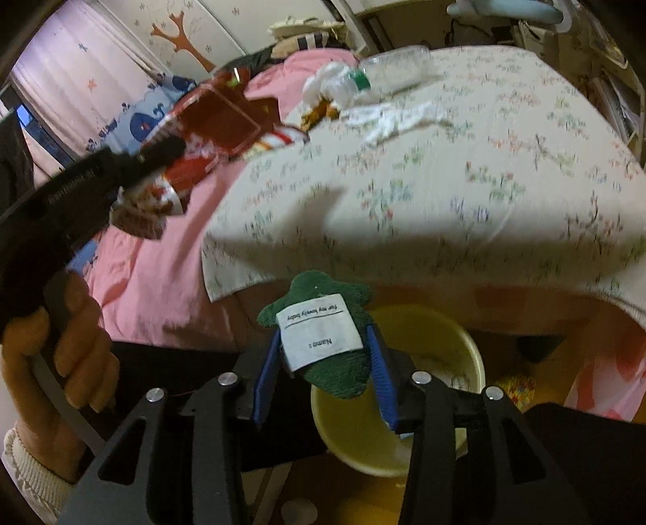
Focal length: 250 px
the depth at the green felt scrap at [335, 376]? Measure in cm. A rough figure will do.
10

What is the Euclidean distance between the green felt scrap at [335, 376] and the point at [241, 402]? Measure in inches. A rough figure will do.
2

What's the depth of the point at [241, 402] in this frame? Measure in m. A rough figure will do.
0.07

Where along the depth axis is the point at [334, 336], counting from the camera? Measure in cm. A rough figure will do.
11

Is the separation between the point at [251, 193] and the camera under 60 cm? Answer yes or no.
yes

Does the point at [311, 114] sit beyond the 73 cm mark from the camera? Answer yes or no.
no

